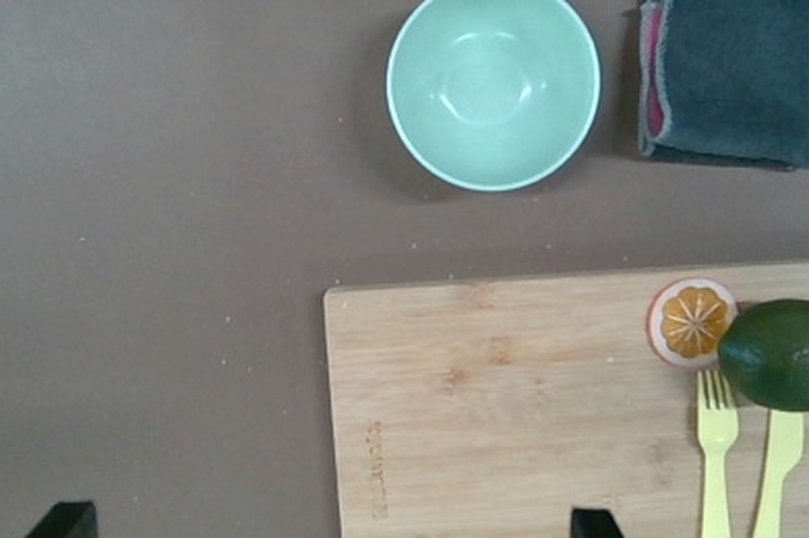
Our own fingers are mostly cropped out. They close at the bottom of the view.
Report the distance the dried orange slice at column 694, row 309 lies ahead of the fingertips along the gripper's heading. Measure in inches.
13.2
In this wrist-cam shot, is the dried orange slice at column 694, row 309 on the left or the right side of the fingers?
right
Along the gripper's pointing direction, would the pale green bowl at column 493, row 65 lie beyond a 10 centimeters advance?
yes
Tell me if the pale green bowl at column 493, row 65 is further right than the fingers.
yes
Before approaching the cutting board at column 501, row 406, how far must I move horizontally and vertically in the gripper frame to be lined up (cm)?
right: 8.3, then down: 9.1
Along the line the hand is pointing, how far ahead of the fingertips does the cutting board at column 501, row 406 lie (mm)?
344
